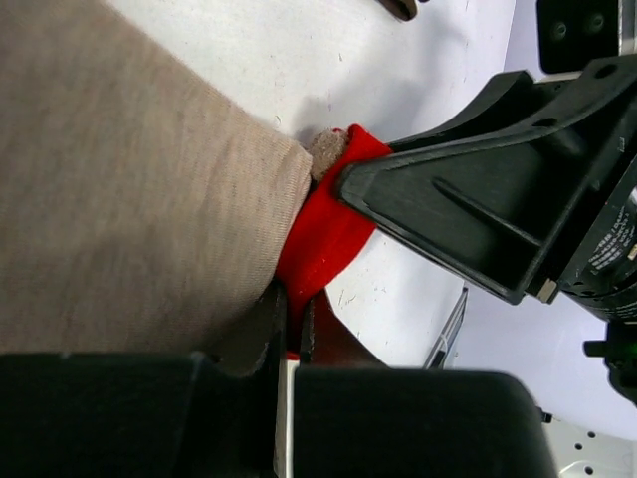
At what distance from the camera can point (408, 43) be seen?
22.3 cm

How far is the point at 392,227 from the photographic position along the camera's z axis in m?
0.137

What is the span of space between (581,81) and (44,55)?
0.174 m

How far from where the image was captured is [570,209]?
0.144m

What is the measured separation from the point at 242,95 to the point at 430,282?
354 millimetres

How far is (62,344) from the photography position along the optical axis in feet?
0.262

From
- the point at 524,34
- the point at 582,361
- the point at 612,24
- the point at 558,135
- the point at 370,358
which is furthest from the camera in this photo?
the point at 582,361

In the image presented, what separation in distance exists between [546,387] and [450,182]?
739mm

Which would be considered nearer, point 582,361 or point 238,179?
point 238,179

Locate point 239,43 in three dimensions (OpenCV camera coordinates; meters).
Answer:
(-0.022, -0.057, 0.112)

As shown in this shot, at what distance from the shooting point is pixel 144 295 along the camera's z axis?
96mm

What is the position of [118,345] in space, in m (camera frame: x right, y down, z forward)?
(-0.048, 0.025, 0.093)

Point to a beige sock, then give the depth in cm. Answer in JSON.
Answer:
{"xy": [129, 200], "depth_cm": 8.8}

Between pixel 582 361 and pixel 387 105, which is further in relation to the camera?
pixel 582 361

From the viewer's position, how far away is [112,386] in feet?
0.107

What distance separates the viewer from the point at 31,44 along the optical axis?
0.068 m

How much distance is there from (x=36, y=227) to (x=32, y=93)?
25 mm

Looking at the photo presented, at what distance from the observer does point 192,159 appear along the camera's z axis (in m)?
0.101
